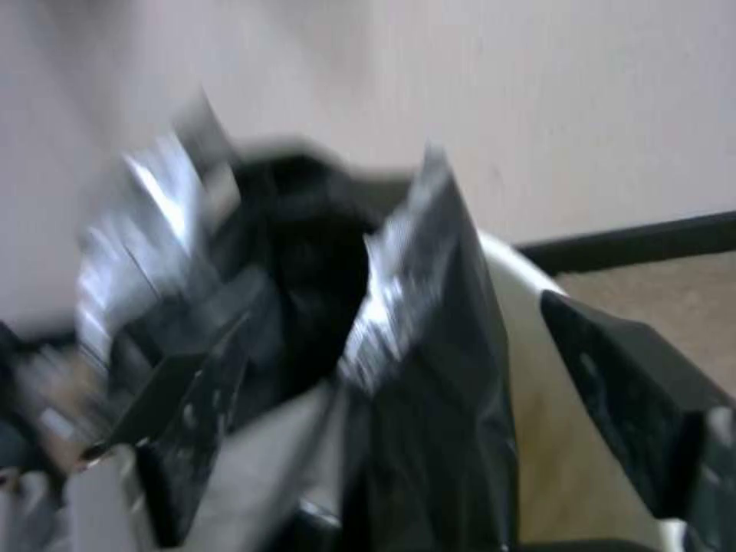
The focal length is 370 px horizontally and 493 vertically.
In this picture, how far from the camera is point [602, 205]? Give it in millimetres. 517
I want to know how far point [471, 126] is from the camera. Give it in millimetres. 432
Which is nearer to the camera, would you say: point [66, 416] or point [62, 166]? point [62, 166]
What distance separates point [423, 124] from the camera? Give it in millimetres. 425
